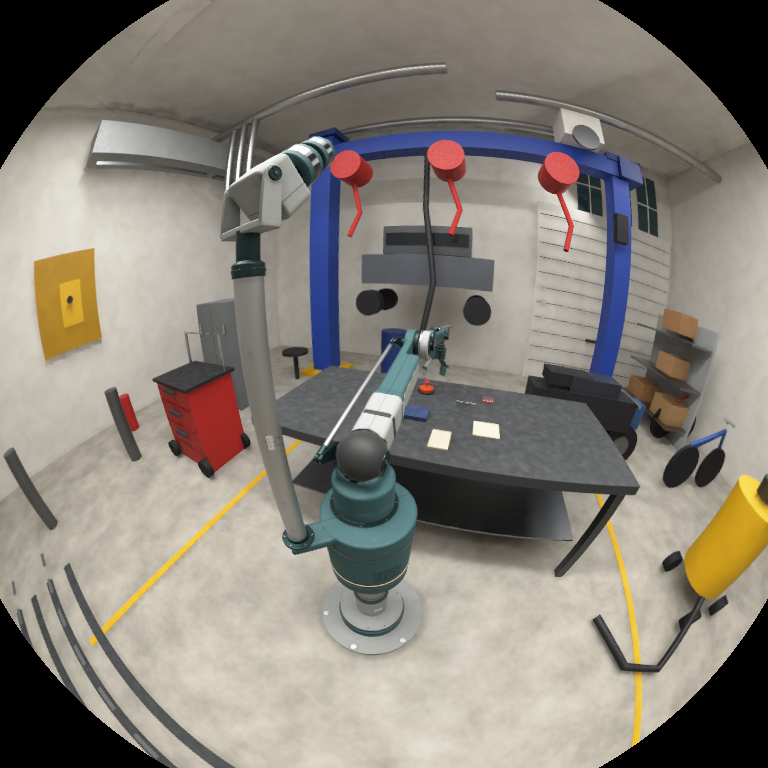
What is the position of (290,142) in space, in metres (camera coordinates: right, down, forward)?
(-2.063, -5.330, 3.862)

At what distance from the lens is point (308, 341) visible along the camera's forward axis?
6124mm

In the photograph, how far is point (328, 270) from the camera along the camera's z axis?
379.9 centimetres

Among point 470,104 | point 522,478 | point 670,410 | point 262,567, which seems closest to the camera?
point 522,478

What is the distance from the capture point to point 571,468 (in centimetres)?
102.3

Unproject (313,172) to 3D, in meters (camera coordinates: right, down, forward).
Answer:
(-0.127, -0.380, 0.358)

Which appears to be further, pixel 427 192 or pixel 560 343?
pixel 560 343

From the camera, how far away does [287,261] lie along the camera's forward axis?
553.0cm

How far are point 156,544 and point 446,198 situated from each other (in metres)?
6.169

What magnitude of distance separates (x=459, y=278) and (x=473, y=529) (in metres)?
2.872

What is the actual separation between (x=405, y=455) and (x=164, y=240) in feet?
15.873

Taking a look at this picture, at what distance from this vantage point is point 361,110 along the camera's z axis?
2.919 meters

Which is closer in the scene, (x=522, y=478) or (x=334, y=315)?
(x=522, y=478)

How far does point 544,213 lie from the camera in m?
3.461

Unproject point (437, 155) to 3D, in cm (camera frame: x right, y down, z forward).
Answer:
(62.8, -268.1, 225.3)

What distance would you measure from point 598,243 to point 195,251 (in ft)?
24.069

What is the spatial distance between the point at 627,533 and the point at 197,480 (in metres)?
3.863

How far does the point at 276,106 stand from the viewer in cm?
208.3

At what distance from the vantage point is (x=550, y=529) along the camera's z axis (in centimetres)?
127.4

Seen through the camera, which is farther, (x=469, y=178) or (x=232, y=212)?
(x=469, y=178)

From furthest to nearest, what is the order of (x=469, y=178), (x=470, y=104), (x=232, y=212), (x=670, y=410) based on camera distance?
1. (x=469, y=178)
2. (x=470, y=104)
3. (x=670, y=410)
4. (x=232, y=212)

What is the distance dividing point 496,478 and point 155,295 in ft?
16.258

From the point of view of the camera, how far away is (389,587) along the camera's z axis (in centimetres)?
72.6
